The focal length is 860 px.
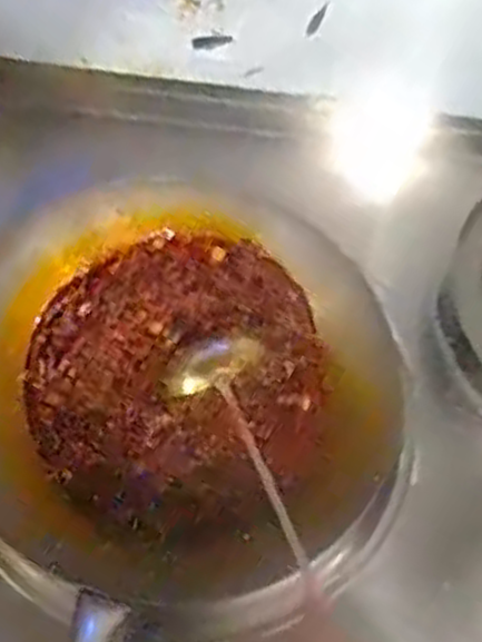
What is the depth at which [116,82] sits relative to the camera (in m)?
1.02

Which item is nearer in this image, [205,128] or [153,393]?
[153,393]

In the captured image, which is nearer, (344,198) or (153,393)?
(153,393)

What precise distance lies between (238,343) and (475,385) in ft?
1.12

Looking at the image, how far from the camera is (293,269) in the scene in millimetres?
1034

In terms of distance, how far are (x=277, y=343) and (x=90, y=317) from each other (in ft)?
0.58

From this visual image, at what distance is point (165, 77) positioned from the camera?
100.0 centimetres

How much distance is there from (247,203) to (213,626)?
50.5cm

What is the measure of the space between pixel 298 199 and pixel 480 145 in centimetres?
20.3

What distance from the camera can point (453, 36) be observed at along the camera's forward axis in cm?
93.5

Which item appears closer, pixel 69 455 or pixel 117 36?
pixel 69 455

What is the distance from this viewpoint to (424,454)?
1012 millimetres

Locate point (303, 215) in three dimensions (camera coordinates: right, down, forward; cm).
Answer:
(7.2, -11.7, 105.1)

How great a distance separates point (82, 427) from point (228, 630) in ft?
0.77

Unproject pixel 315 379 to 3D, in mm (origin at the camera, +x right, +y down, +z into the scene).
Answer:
(69, 57, 813)

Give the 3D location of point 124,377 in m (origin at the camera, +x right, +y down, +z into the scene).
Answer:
(-0.107, 0.054, 0.792)

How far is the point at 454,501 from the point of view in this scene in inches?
38.91

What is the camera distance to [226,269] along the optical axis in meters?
0.83

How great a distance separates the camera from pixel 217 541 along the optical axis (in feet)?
2.57

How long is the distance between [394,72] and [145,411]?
45.4 cm

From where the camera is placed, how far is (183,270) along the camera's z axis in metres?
0.83
